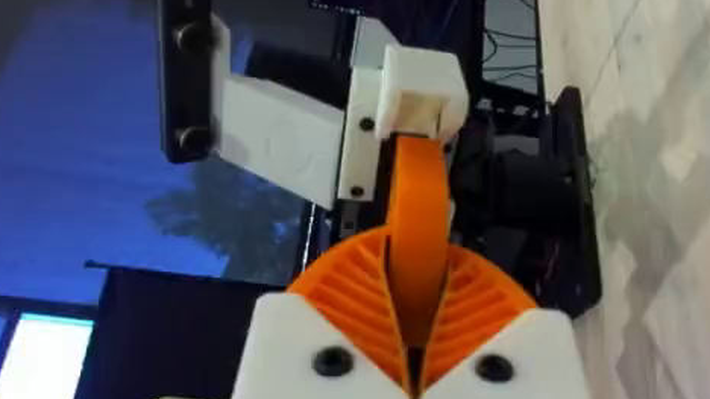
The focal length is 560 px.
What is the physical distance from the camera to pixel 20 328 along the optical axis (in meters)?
2.21

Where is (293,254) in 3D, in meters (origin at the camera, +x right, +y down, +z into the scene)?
(-0.258, 0.233, 2.384)

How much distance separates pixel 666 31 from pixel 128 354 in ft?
5.85

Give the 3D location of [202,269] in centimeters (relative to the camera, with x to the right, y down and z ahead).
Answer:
(-62.3, 28.8, 233.3)

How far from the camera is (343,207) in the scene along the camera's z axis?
1.032ft

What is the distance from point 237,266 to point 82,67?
120.2cm

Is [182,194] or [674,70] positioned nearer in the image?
[674,70]

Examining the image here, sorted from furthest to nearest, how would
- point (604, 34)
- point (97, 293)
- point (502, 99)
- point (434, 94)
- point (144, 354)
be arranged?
point (97, 293), point (144, 354), point (502, 99), point (604, 34), point (434, 94)

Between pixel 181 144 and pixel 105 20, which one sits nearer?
pixel 181 144

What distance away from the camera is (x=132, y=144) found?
252.6 centimetres

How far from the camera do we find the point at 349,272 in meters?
0.17

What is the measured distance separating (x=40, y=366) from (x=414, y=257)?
2402 mm

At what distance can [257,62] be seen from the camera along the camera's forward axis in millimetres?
371

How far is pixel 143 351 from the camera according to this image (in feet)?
5.82

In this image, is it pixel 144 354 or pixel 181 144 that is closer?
pixel 181 144

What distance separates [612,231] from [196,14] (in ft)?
1.00

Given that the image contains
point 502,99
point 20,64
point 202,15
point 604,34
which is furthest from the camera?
point 20,64

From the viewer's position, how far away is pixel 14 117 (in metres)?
2.53

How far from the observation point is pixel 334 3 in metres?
2.07

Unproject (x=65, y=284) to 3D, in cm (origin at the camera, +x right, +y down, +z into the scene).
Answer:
(-113.2, 33.6, 227.2)

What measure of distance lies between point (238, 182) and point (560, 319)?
2.41 metres

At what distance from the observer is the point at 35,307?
2.23 metres

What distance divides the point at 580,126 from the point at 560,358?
35.3 centimetres
